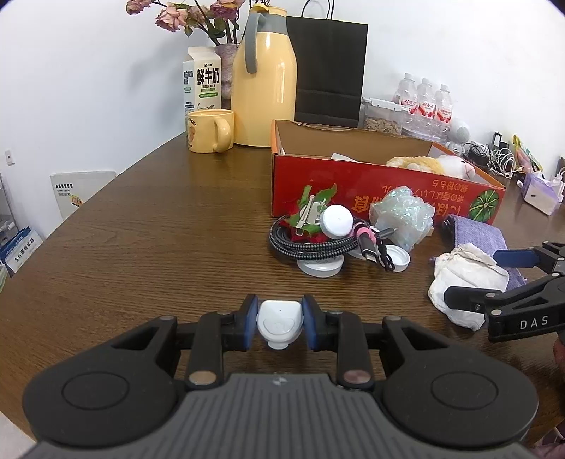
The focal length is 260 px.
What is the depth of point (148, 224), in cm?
26.9
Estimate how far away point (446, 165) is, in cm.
29.8
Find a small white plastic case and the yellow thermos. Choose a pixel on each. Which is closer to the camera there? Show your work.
Small white plastic case: pixel (280, 323), depth: about 12.3 cm
Yellow thermos: pixel (265, 77), depth: about 44.6 cm
Compare the depths: 12.3 < 44.6
Closer to the camera: small white plastic case
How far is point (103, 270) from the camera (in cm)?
20.2
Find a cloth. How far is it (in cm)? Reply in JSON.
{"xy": [465, 278], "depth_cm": 19.5}
